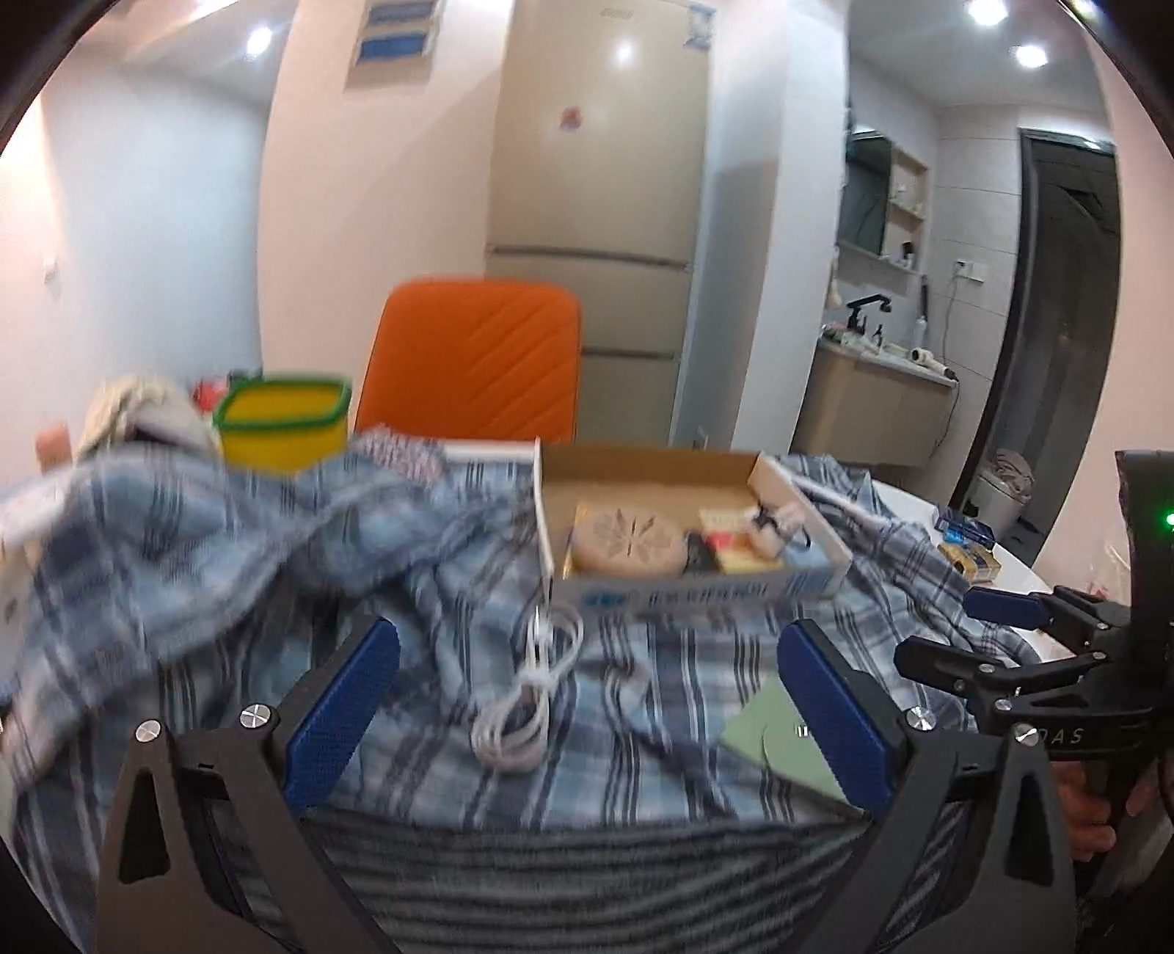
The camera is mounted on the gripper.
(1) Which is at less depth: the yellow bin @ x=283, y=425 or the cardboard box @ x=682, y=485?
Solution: the yellow bin
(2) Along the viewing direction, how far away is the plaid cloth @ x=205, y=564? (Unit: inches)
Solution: approximately 4.8 inches
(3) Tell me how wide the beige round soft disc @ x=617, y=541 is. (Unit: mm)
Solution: approximately 81 millimeters
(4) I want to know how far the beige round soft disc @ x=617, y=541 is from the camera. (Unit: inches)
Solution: approximately 12.0 inches
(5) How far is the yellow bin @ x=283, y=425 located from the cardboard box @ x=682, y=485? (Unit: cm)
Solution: approximately 38.5 centimeters
